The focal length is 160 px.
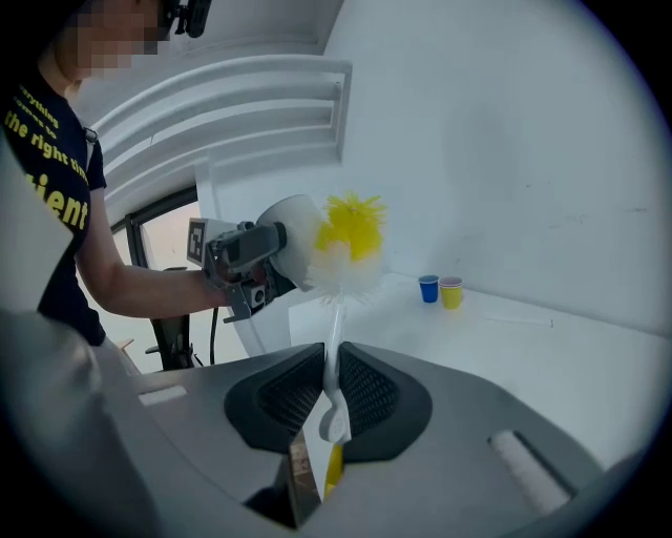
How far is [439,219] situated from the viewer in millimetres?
524

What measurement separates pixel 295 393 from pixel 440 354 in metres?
0.34

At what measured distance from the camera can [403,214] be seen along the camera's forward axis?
695 mm

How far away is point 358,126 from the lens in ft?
2.49

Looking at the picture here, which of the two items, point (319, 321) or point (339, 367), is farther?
point (319, 321)

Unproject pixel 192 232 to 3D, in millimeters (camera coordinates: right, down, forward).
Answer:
(-200, -46, 175)

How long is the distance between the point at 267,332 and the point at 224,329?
45.4 centimetres

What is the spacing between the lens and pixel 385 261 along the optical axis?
3.088 feet

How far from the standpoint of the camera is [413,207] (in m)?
0.63

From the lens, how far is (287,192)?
1.01 metres

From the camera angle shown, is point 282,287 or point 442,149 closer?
point 282,287

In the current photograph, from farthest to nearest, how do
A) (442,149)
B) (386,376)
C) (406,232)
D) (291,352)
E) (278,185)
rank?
(278,185)
(406,232)
(442,149)
(291,352)
(386,376)

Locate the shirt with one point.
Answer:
(53, 158)

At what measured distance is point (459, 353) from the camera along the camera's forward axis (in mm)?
251

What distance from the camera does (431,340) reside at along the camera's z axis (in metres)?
0.32

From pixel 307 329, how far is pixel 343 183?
41.78 inches

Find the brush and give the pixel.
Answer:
(348,244)

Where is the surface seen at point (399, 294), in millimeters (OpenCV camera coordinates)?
(257, 118, 602)

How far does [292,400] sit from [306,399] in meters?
0.02
